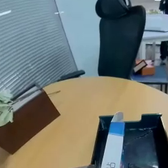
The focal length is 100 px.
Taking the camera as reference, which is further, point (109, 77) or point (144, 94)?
point (109, 77)

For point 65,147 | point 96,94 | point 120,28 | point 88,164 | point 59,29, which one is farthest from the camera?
point 59,29

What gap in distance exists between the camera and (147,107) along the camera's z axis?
0.798 ft

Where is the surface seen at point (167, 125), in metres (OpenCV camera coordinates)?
(0.187, 0.086, 0.174)

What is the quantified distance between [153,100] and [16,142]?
0.418 meters

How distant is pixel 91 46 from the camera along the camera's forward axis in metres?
1.089

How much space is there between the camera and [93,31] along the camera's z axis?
39.50 inches

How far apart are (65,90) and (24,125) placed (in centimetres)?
23.4

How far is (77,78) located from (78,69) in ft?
2.209

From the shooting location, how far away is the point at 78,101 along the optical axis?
0.362 m

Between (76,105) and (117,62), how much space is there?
1.157ft

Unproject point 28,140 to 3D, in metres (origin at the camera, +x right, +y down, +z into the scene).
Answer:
(-0.176, 0.159, 0.277)

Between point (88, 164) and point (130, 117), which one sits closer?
point (88, 164)

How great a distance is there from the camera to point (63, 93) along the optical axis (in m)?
0.451

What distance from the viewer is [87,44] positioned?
1.082 meters

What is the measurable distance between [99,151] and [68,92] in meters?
0.302

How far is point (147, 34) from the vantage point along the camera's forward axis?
3.875 ft

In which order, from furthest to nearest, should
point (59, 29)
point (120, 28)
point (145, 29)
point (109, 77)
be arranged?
point (145, 29)
point (59, 29)
point (120, 28)
point (109, 77)

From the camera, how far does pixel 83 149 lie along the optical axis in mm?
202

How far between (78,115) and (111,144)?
0.202 m

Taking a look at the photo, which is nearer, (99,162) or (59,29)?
(99,162)

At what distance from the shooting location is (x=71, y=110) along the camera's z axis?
0.333 meters

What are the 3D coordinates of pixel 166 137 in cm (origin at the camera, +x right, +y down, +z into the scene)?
(13.4, 8.2, 12.0)
